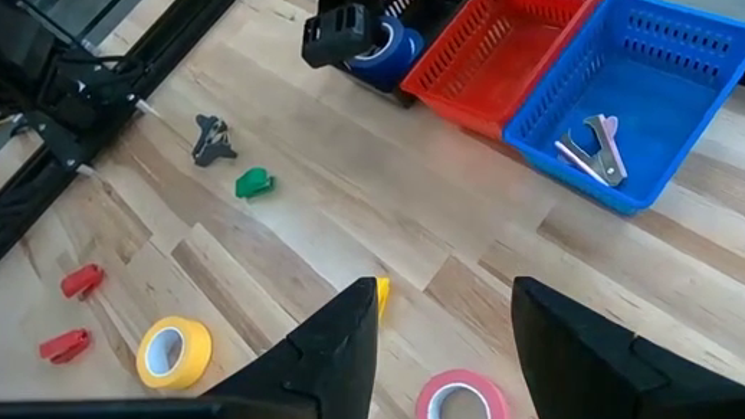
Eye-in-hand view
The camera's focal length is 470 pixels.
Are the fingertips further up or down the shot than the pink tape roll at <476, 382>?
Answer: Up
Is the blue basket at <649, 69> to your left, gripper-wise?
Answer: No
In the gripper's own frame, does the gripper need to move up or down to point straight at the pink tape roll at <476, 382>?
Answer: Down
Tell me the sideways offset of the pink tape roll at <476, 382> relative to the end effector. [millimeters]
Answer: Right: 36 mm
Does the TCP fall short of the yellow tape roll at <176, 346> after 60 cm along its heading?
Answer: No
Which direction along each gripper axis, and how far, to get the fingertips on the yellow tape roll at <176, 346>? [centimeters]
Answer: Left: 22.7 cm, down: 21.0 cm and forward: 26.4 cm
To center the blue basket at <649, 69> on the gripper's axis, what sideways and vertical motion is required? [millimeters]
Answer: Right: 188 mm and up: 33 mm
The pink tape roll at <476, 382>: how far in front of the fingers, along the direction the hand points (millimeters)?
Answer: About 162 mm
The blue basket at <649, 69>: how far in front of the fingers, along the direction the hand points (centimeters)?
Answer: About 30.5 cm
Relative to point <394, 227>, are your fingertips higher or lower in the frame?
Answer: Lower
